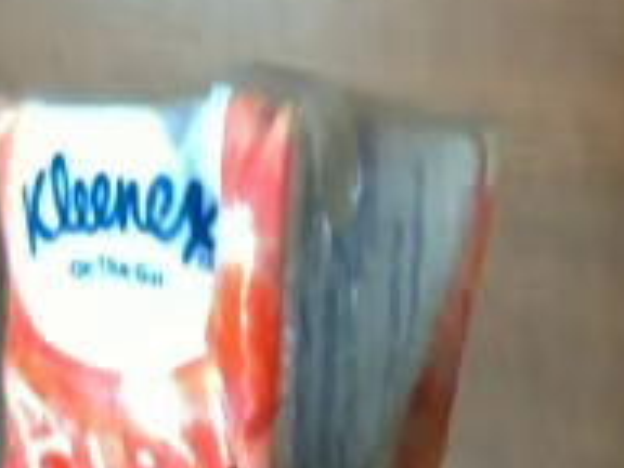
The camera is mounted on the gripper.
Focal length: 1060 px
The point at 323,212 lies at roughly 3.4 inches from the camera.
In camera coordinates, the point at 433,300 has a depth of 3.8 inches.
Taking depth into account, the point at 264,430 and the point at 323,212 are 0.7 inches apart.
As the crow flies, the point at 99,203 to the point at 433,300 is 1.3 inches.
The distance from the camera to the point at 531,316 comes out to 7.5 inches.
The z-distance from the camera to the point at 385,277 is 3.6 inches.
